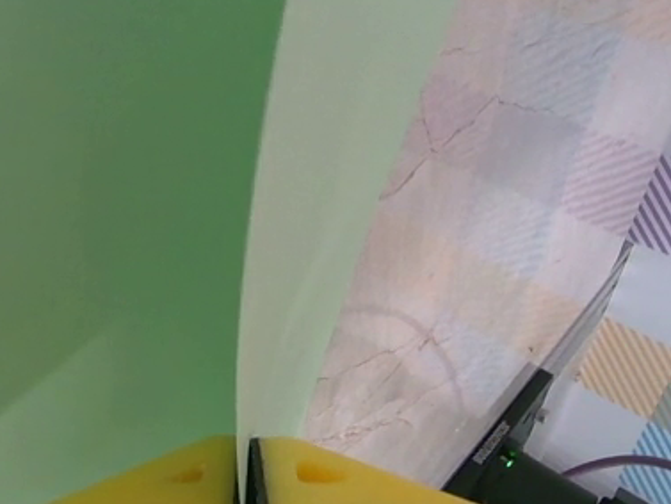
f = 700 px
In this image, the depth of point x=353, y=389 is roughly 21.1 centimeters.
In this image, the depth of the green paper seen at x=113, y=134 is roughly 8.6 centimeters.
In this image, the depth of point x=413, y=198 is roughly 18.4 centimeters.
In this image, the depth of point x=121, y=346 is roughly 10.6 centimeters.
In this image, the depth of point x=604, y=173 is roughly 40.2 centimeters.
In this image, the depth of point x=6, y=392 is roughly 9.0 centimeters.
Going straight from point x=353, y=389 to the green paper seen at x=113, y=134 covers 14.1 centimeters.
